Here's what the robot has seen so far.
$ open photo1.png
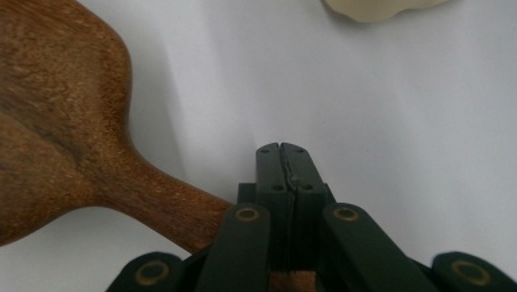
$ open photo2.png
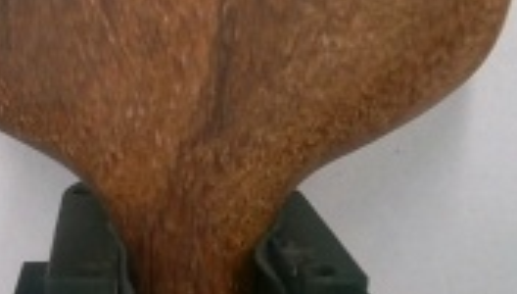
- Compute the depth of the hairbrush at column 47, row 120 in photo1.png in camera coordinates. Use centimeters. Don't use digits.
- Eight centimetres.
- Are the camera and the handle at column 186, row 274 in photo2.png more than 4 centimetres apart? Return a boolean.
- True
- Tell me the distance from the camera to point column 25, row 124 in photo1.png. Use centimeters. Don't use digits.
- Eight centimetres.
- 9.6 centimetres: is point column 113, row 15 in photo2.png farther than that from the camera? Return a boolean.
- False
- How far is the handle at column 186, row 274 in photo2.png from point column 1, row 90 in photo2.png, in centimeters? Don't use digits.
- Three centimetres.
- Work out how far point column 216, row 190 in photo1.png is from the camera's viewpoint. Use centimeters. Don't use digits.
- Twelve centimetres.
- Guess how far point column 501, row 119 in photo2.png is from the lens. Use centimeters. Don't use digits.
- Twelve centimetres.
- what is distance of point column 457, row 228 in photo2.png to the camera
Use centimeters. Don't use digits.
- Twelve centimetres.
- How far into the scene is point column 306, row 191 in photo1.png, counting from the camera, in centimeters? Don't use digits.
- Eight centimetres.
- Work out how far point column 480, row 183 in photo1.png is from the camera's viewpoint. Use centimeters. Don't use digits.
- Thirteen centimetres.
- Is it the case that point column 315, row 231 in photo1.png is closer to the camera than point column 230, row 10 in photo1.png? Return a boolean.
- True
